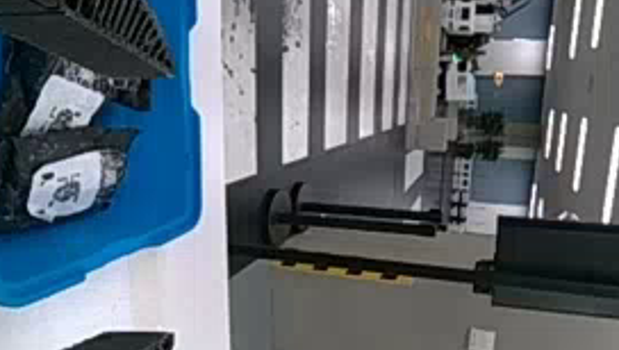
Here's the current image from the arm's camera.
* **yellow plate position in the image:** no yellow plate visible
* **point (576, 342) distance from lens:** 2.25 m
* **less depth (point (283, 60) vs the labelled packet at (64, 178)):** the labelled packet at (64, 178)
